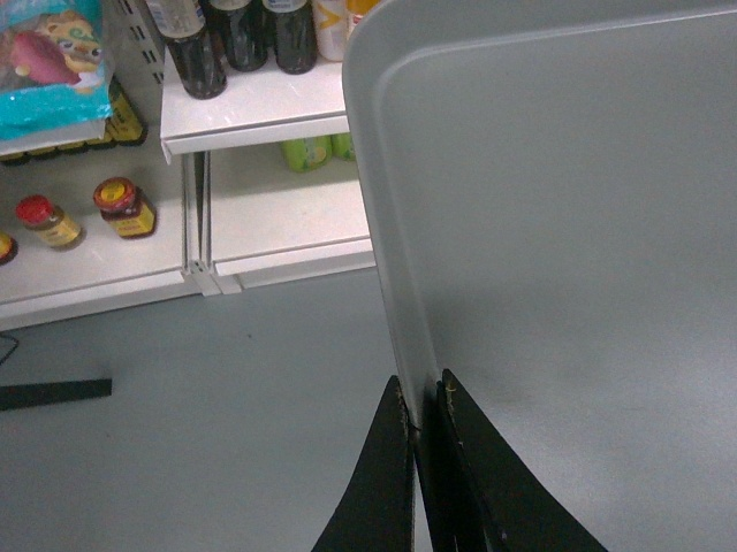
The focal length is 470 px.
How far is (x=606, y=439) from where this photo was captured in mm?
98

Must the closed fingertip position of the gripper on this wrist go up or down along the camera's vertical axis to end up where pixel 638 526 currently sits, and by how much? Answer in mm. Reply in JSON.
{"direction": "down", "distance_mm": 26}

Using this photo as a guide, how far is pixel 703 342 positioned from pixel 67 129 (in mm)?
736

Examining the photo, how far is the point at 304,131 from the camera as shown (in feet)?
2.32

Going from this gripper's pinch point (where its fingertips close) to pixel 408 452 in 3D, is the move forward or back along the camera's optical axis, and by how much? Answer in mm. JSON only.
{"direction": "back", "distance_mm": 26}

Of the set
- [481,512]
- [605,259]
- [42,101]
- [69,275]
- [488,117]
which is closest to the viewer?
[481,512]

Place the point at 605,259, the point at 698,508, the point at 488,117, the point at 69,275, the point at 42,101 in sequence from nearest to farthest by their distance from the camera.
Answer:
1. the point at 698,508
2. the point at 605,259
3. the point at 488,117
4. the point at 42,101
5. the point at 69,275

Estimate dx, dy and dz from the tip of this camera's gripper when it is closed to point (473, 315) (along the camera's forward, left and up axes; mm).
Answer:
(10, -14, 15)

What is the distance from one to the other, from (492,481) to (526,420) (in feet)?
0.11

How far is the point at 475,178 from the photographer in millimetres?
129

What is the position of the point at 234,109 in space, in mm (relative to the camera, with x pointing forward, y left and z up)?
(703, 214, 265)

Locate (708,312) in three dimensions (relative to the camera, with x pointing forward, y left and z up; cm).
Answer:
(11.0, -8.0, -0.7)

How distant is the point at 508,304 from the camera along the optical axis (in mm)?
111

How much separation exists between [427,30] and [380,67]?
1.9 centimetres

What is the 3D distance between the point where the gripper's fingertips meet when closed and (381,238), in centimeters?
3.4

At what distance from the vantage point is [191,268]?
0.91 m

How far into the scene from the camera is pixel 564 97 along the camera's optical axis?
5.57 inches

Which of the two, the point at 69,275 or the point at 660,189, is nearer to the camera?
the point at 660,189

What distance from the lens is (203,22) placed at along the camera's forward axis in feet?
2.08

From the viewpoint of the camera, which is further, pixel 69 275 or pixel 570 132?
pixel 69 275

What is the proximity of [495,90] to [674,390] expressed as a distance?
97 mm

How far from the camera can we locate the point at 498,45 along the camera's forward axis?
0.483ft

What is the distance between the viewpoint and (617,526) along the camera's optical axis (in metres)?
0.09

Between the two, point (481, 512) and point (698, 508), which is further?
point (698, 508)

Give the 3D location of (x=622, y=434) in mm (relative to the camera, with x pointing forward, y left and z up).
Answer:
(99, -53, -32)

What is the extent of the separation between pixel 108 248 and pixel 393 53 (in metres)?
0.93
